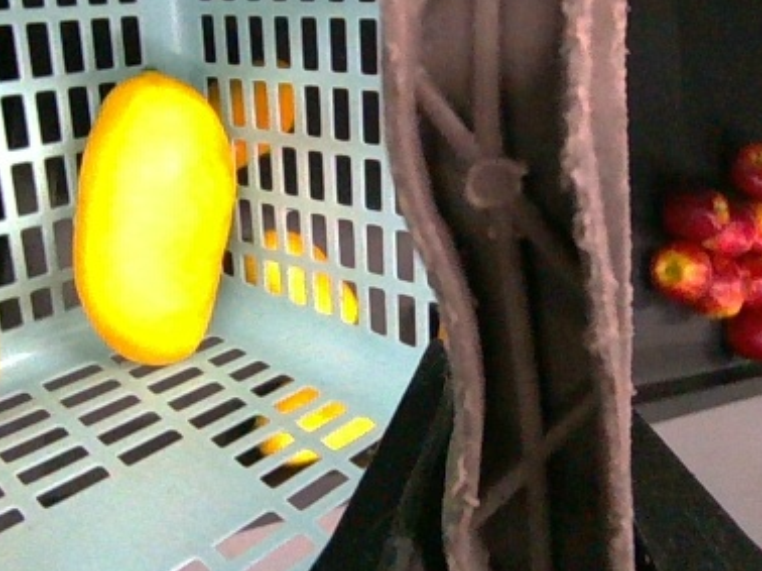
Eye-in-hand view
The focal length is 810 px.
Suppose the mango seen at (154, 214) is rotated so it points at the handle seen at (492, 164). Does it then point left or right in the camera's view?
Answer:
Right
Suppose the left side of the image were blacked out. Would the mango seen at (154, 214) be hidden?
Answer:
Yes
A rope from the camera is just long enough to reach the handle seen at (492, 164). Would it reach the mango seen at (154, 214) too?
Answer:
No
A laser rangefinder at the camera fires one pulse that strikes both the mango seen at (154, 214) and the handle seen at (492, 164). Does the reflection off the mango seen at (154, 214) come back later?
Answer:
Yes
